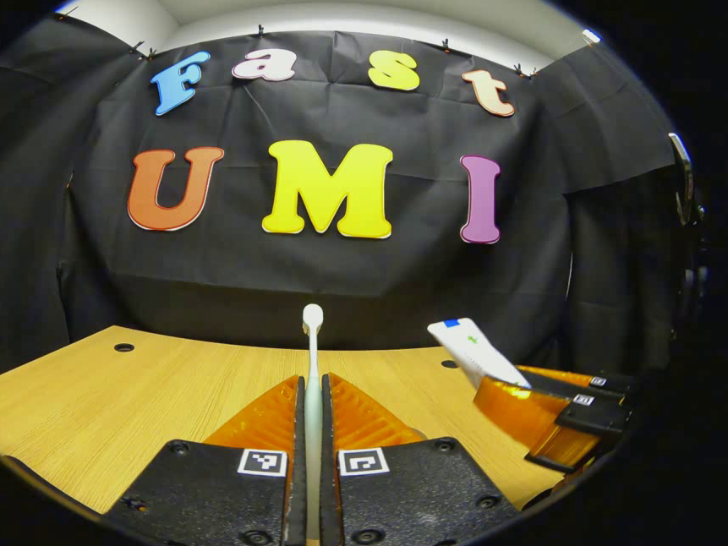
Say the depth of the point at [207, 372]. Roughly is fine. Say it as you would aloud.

forty-three centimetres

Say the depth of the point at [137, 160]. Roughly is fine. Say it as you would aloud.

fifty-one centimetres

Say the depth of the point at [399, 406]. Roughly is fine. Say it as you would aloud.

forty-two centimetres

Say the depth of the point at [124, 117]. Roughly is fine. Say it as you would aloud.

forty-five centimetres

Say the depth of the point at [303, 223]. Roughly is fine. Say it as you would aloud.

sixty-five centimetres

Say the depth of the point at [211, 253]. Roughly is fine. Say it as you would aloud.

fifty-nine centimetres

